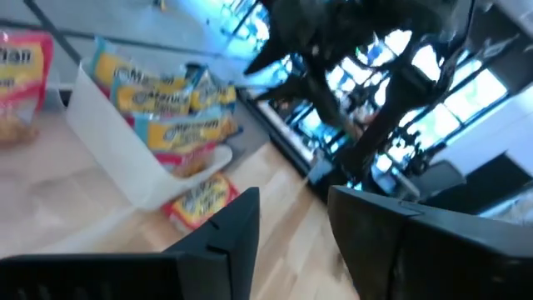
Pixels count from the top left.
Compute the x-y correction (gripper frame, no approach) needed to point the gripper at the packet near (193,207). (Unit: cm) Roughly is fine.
left by 11 centimeters; down by 14 centimeters

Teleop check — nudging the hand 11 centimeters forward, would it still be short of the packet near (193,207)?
yes

